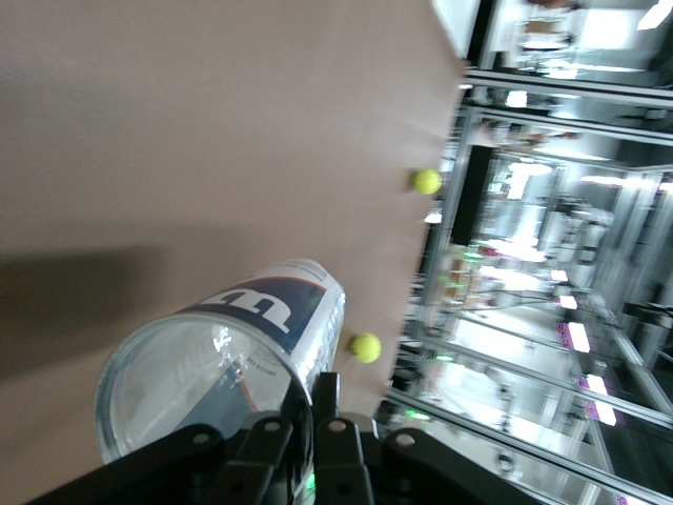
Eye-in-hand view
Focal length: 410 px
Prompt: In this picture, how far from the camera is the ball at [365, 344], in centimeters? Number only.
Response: 93.8

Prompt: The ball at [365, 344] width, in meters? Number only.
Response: 0.071

